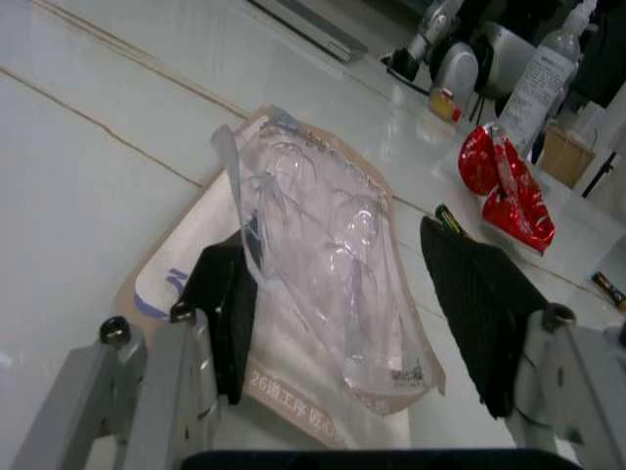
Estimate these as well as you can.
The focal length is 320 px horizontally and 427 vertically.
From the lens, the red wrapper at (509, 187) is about 0.268 m away.
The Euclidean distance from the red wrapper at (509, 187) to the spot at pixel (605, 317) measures 0.115 m.
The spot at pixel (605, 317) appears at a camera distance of 0.264 m.
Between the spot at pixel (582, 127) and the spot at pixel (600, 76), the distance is 0.202 m.
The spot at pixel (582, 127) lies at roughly 1.729 m from the camera.
